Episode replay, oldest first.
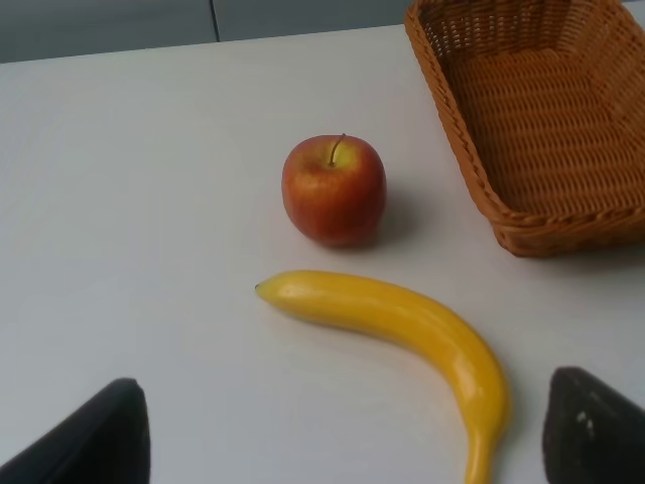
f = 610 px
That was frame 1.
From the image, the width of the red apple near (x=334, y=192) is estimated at 0.08 m.
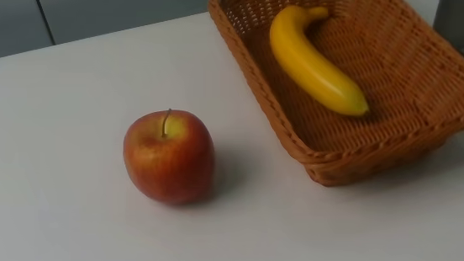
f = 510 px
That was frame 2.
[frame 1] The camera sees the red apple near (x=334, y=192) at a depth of 0.43 m.
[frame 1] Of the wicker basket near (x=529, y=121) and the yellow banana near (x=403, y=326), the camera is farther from the wicker basket.
